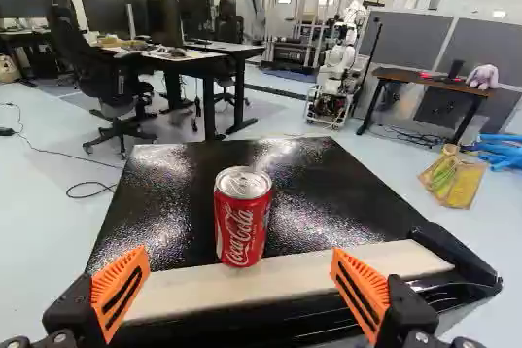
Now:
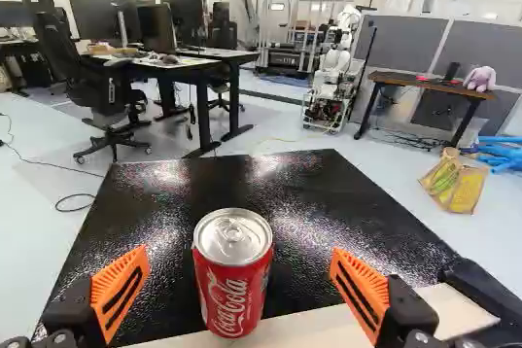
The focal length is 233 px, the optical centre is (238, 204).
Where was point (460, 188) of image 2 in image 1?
[457, 183]
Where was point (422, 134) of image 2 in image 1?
[424, 131]
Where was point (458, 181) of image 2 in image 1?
[456, 176]
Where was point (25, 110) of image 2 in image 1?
[34, 100]
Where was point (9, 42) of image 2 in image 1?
[17, 32]
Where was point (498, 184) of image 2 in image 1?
[496, 181]
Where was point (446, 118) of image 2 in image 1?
[448, 115]
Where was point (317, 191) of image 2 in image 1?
[312, 170]
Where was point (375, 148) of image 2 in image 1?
[378, 143]
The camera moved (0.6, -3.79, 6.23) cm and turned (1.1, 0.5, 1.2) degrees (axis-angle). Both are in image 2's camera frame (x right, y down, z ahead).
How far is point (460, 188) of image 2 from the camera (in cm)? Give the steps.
In image 1: (457, 183)
Lens distortion: small
Without the rotation = (457, 183) rotated by (-1.1, -0.5, -1.2) degrees = (452, 183)
Disparity in x = 452 - 460 = -8 px, too small to triangulate
Depth ≈ 160.3 cm
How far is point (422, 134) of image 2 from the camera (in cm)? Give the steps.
In image 1: (424, 131)
Lens distortion: small
Without the rotation = (424, 131) rotated by (-1.1, -0.5, -1.2) degrees = (418, 133)
Disparity in x = 418 - 422 = -4 px, too small to triangulate
Depth ≈ 283.0 cm
